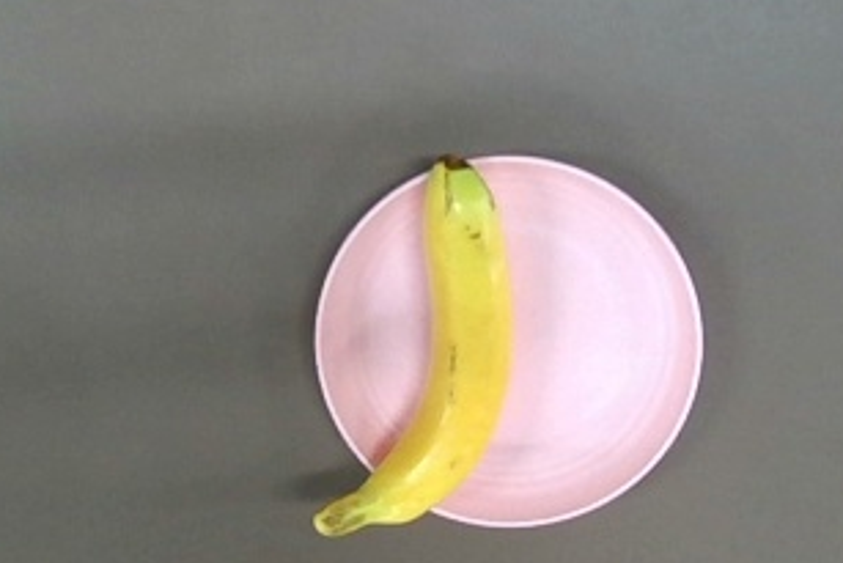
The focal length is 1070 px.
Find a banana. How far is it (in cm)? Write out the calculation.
Position in the image: (440, 446)
Opposite edges: (387, 524), (493, 206)
Size in the image = sqrt((493 - 387)**2 + (524 - 206)**2) = 335 px
Physical size ~ 16.9 cm
Distance = focal length * physical size / size in the image = 1070 * 16.9 / 335 = 54.0 cm
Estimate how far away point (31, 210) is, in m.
0.566
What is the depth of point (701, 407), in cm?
56.4
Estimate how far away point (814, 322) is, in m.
0.551
